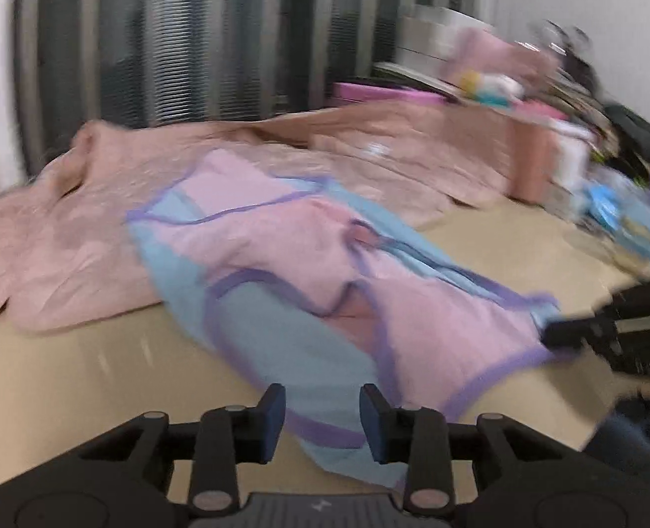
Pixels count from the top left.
<question>Distance from camera: which is greater, the spot at (245, 222) or the spot at (340, 381)?</question>
<answer>spot at (245, 222)</answer>
<question>Is the gap between the camera and the spot at (43, 328) smaller than 7 in? Write 1 for yes and 0 for no.</question>
<answer>0</answer>
<question>Next: the spot at (363, 379) or the spot at (509, 9), which is closer to the camera?</question>
<answer>spot at (363, 379)</answer>
<question>In three-dimensional space, how far apart are the spot at (509, 9) and the spot at (363, 379), in inches? Digits only.</question>
<answer>54.0</answer>
<question>I'm checking: the spot at (523, 391) further than 5 in from the camera? Write 1 for yes and 0 for no.</question>
<answer>1</answer>
<question>Less than 5 in between the lens and the spot at (326, 327)? Write 1 for yes and 0 for no.</question>
<answer>0</answer>
<question>Distance between the spot at (523, 391) and the spot at (245, 222) please
Use inches. Digits only.</question>
<answer>12.3</answer>
